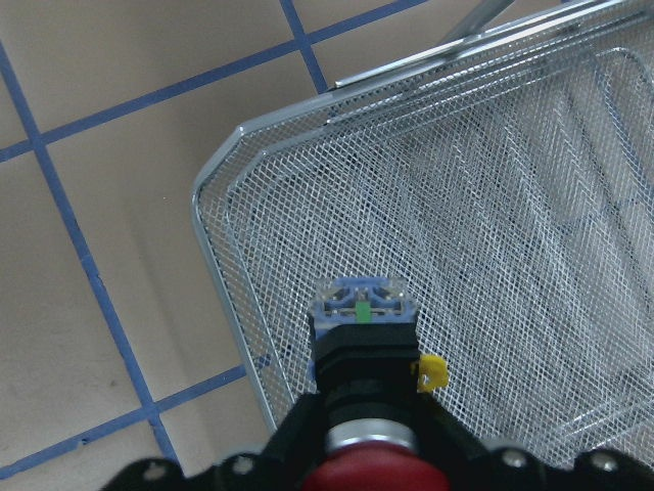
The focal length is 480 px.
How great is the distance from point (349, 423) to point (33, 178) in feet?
1.218

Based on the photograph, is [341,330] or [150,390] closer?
[341,330]

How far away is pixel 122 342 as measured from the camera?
15.34 inches

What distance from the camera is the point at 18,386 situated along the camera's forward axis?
1.254 feet

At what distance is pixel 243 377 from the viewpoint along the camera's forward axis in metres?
0.397

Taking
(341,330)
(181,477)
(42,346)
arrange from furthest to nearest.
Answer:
(42,346) → (341,330) → (181,477)

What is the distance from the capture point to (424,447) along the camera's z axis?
0.414 ft

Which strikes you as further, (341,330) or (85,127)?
(85,127)

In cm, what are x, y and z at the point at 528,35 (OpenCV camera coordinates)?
(11.1, -11.7, 26.4)

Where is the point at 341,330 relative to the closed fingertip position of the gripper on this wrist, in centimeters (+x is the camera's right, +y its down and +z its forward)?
(-0.7, -2.8, 0.6)

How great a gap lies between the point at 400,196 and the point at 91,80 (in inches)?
10.72

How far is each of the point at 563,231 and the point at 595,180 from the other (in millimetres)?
56

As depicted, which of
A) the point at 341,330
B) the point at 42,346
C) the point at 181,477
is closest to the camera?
the point at 181,477

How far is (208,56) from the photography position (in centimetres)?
40.0

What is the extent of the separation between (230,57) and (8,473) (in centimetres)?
38.5

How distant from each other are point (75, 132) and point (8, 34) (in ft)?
0.321

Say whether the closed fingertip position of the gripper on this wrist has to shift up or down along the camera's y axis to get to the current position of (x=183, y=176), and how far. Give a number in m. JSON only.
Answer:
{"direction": "up", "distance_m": 0.115}

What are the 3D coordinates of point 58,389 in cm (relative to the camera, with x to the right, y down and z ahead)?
(-22.0, 11.7, 38.5)

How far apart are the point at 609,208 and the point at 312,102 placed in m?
0.309

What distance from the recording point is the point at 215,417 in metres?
0.394

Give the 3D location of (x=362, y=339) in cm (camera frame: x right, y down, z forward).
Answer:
(1.1, 3.1, 15.9)

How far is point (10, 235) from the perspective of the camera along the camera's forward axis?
38.4 centimetres

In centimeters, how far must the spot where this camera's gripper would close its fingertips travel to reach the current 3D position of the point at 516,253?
27.4

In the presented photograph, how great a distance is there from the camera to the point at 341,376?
155 millimetres

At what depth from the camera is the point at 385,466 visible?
0.108 metres

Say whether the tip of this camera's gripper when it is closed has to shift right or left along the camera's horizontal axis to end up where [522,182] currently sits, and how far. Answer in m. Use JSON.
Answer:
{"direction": "right", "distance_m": 0.150}
